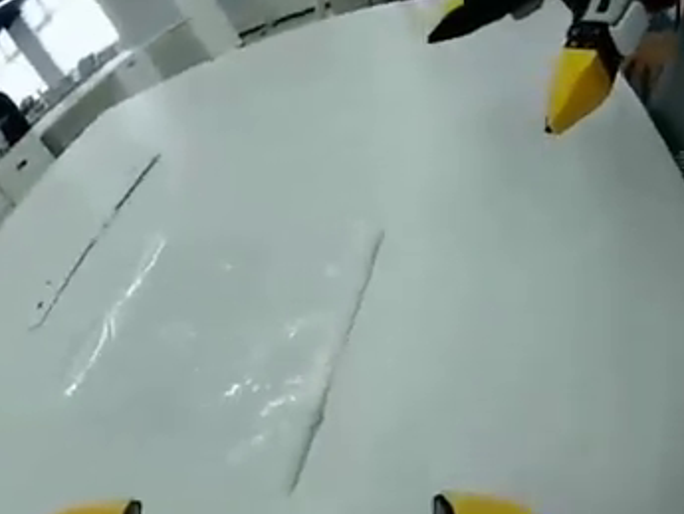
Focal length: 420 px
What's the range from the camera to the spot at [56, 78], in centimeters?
Looking through the camera, the spot at [56, 78] is about 425.6 centimeters away.
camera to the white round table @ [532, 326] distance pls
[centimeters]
The white round table @ [532, 326] is at a depth of 19.6 centimeters.
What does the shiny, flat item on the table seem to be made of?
Thin clear plastic
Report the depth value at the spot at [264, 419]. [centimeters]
The camera is separated from the spot at [264, 419] by 21.1 centimeters.
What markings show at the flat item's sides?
A thin dark line runs along each of two opposite sides.
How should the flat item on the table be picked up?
Pinch it gently at a raised edge, since it is thin and lies nearly flush with the table.
